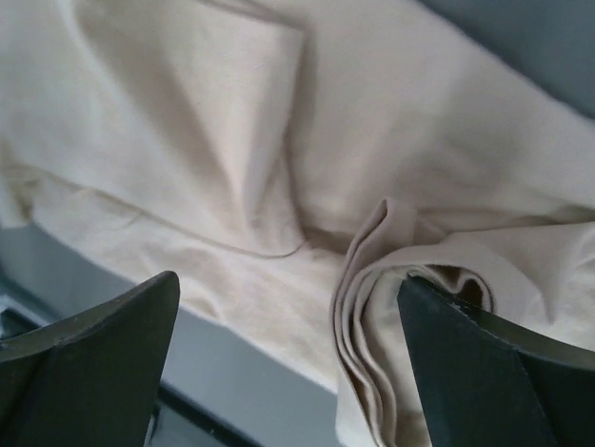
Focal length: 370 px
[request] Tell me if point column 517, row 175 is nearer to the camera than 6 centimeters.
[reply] No
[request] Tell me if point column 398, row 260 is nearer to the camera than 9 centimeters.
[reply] No
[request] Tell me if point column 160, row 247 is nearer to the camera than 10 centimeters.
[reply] No
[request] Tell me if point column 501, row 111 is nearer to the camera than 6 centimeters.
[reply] No
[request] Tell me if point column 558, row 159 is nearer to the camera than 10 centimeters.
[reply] No
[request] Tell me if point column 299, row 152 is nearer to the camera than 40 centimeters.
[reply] Yes
